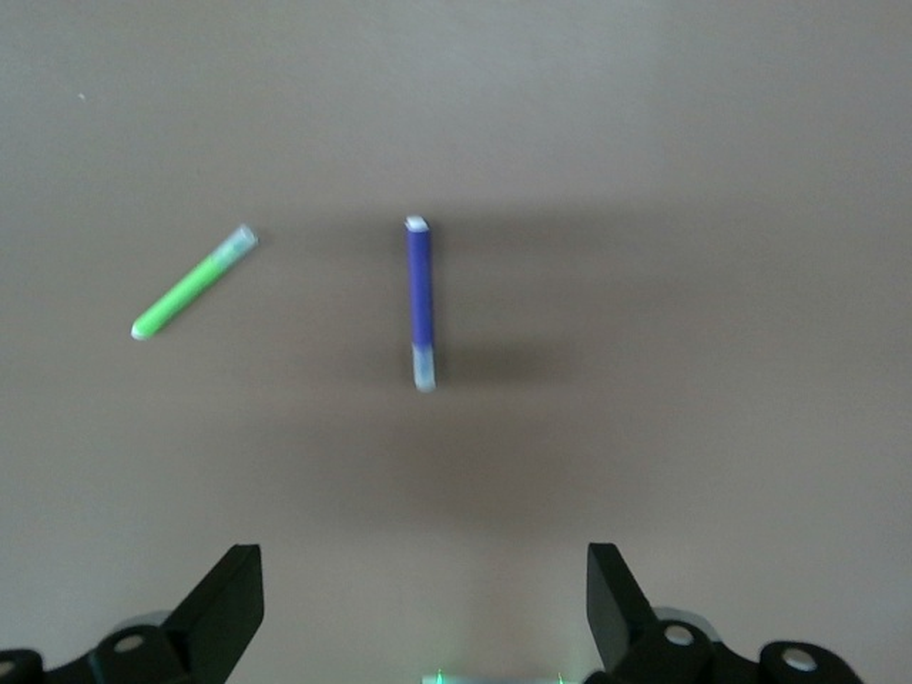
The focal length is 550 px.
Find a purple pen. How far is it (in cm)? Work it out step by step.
Position in the image: (419, 302)
Endpoints: (417, 216), (426, 390)
Size in pixels = √((426 − 417)² + (390 − 216)²) = 174 px
Real size ≈ 13.4 cm
Depth = focal length × real size / size in pixels = 550 × 13.4 / 174 = 42.4 cm
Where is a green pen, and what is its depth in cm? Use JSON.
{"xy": [194, 282], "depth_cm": 41.5}
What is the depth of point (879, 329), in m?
0.397
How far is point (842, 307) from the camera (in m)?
0.392
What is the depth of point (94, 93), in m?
0.370
